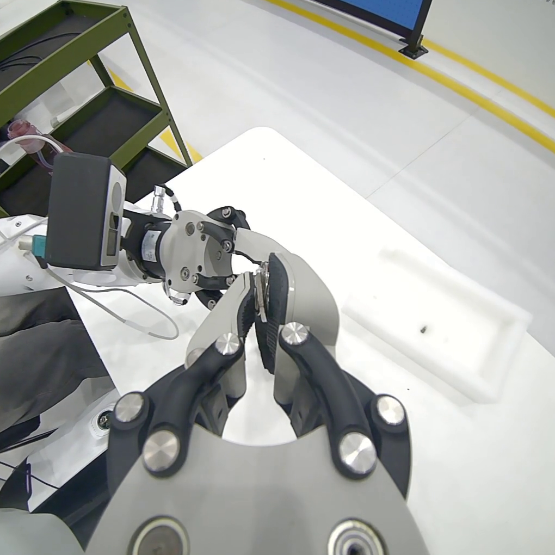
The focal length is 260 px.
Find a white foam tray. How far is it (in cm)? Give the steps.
Position in the image: (454, 332)
Opposite edges: (368, 277), (510, 362)
Apparent span = √((510 - 368)² + (362 - 277)²) = 165 px
True span ≈ 25.0 cm
Depth = focal length × true span / apparent span = 260 × 25.0 / 165 = 39.4 cm
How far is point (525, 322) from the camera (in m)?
0.380
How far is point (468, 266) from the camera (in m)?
1.116
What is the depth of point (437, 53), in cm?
173.7
